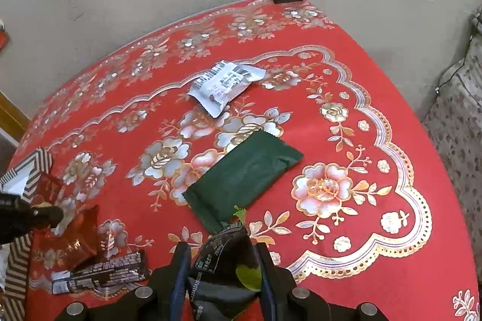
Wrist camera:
Input: Suppose the dark green pouch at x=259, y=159 and the black bar packet at x=224, y=280 were aligned directly in front of the lens, one behind the other. Which would hide the other, the dark green pouch or the black bar packet at x=224, y=280?
1: the black bar packet 2: the dark green pouch
Output: 1
Input: If y increases upward from the bottom of the image, is the y of the black bar packet at x=224, y=280 minus the y of the white packet at x=226, y=80 positive or negative?
1: negative 2: positive
Output: 1
Input: If you rotated this photo by 180 degrees, would the black bar packet at x=224, y=280 be the higher of the two, compared with the white packet at x=226, y=80?
1: yes 2: no
Output: 1
